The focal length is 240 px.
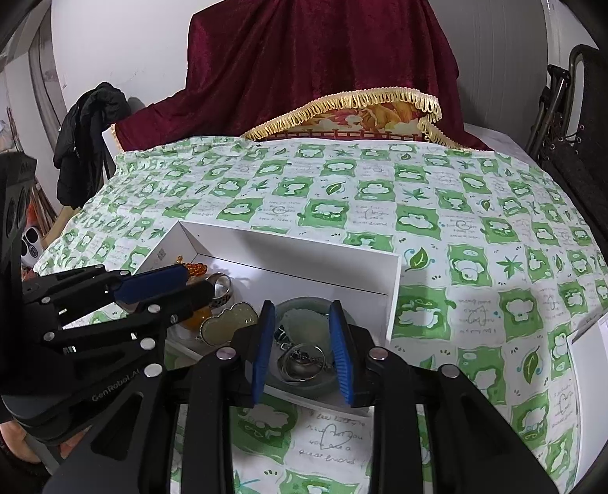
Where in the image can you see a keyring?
[299, 361]

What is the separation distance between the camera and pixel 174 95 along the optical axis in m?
0.345

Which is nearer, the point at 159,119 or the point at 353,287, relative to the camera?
the point at 353,287

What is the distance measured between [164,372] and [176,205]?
28.3 centimetres

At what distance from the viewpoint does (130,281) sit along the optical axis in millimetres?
129

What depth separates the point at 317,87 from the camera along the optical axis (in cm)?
32.1

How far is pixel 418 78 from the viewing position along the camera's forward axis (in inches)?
10.09

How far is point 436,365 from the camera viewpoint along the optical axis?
0.123 metres

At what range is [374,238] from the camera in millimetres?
204

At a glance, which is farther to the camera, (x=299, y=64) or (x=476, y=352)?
(x=299, y=64)

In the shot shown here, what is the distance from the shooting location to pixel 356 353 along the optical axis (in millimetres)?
80

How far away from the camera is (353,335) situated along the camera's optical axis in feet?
0.303

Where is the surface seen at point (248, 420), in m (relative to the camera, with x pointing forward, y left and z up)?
(0.116, 0.034, -0.106)

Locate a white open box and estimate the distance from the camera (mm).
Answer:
(303,255), 166 mm

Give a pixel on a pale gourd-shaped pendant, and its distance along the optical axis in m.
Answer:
(229,320), 0.148 m

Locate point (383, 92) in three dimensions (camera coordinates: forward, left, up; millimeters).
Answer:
(297, -122, 236)

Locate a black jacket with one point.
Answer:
(84, 130)

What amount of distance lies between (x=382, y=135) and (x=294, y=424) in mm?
415

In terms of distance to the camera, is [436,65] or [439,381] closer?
[439,381]

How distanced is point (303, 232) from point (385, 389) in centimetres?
17.4

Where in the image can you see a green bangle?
(303, 306)

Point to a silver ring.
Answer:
(221, 288)

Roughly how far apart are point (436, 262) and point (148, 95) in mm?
1135
